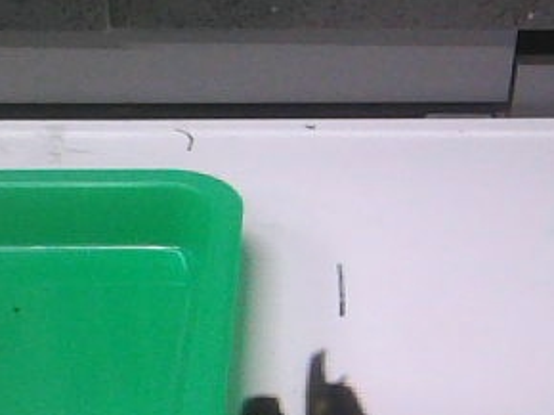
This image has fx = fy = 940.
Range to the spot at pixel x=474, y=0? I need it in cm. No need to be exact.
The camera is 50 centimeters from the spot at pixel x=474, y=0.

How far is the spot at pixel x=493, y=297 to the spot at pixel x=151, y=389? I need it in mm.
My estimate is 151 millimeters.

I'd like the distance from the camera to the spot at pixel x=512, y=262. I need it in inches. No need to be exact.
Its depth is about 17 inches.

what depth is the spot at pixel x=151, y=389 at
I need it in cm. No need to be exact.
I'd estimate 35 centimeters.

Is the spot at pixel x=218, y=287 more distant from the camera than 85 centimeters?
No.

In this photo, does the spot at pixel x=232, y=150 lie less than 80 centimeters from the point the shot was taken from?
Yes.

